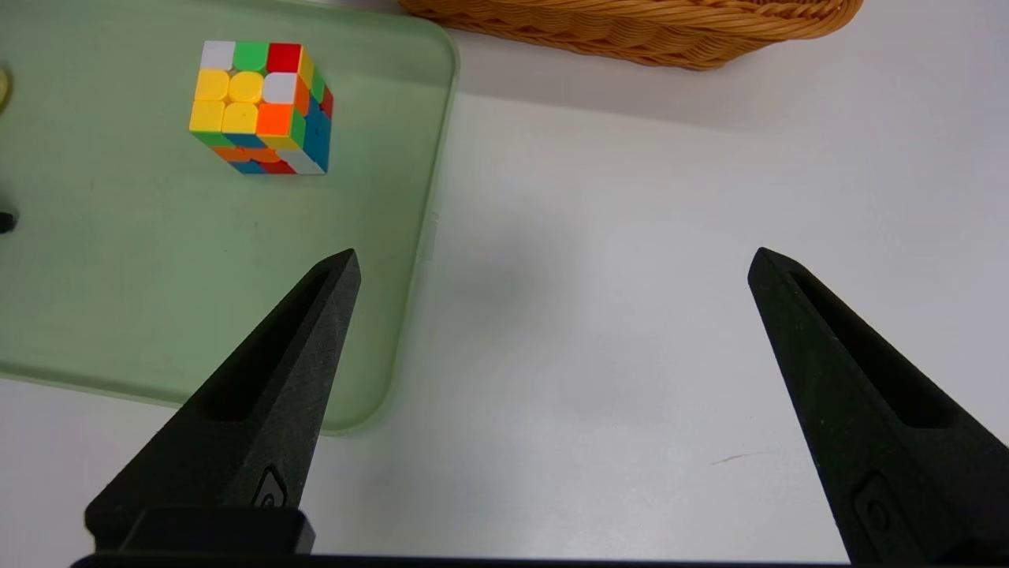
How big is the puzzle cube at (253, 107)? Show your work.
True span: about 7.6 cm
Edge pixels: (193, 104), (332, 111)
Span in the image = sqrt((332 - 193)^2 + (111 - 104)^2) = 139 px
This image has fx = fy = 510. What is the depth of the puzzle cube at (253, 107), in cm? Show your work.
Depth = focal length * true span / span in the image = 510 * 7.6 / 139 = 27.9 cm
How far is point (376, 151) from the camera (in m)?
0.330
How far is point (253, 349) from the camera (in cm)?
8.5
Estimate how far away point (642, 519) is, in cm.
28.8
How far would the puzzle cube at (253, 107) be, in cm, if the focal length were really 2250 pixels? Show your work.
Depth = focal length * true span / span in the image = 2250 * 7.6 / 139 = 123.0 cm
